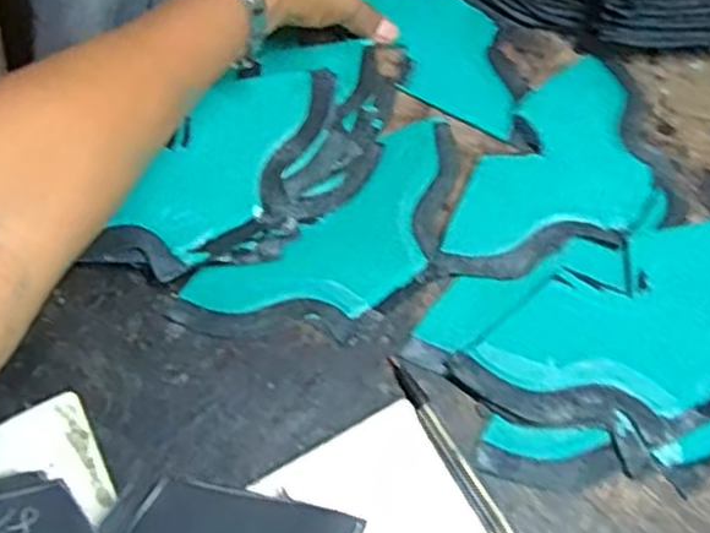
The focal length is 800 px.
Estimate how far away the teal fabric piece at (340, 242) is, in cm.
43.8
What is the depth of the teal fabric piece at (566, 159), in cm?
45.6
